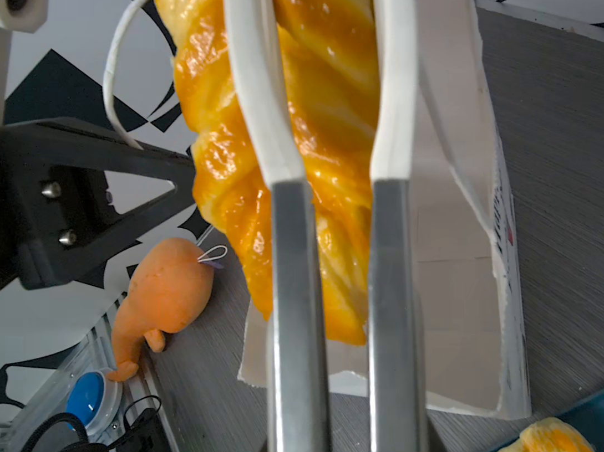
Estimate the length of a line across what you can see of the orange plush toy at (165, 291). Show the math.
Real span ≈ 19.6 cm
Endpoints: (113, 348), (203, 252)
Apparent span = sqrt((203 - 113)^2 + (348 - 252)^2) = 132 px
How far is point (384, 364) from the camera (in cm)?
6.2
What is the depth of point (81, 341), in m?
0.654
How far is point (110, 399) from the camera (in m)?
0.540
